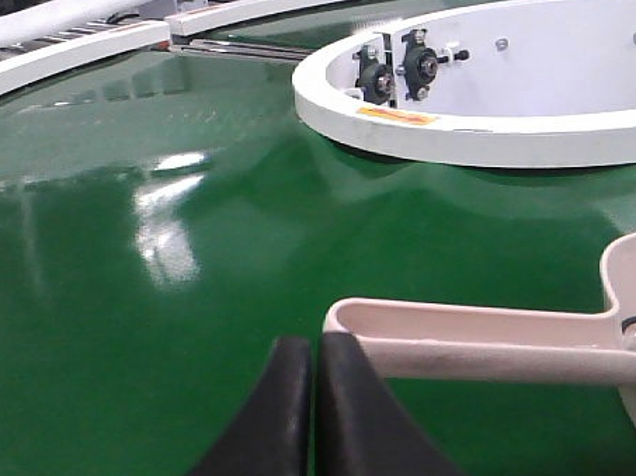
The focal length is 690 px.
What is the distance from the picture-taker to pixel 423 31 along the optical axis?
1.036 metres

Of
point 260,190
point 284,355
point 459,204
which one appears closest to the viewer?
point 284,355

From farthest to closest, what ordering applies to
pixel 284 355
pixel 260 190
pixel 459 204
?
pixel 260 190 → pixel 459 204 → pixel 284 355

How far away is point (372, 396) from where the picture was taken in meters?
0.095

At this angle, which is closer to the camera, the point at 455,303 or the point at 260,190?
the point at 455,303

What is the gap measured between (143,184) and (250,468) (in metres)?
0.611

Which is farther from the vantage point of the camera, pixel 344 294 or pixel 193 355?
pixel 344 294

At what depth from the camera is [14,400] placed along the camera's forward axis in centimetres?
38.5

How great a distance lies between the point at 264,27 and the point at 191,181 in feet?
2.679

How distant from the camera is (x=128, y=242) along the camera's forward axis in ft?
1.812

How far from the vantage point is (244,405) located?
0.089 meters

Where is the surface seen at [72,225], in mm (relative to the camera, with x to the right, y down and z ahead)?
(-210, -11, 594)

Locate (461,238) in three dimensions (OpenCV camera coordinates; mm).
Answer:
(101, 0, 497)

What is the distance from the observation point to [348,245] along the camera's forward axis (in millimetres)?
506

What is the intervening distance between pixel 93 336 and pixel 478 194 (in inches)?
12.13

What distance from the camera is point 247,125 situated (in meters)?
0.789

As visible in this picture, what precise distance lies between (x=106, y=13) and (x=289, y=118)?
1.100 meters

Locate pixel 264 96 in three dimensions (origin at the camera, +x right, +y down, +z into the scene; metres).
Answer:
(-0.070, -0.184, 0.895)

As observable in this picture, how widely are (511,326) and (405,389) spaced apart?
105 millimetres

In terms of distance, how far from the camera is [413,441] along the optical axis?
84 mm

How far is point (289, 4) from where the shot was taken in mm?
1481

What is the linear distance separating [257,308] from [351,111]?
0.282m

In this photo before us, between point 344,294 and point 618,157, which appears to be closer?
point 344,294
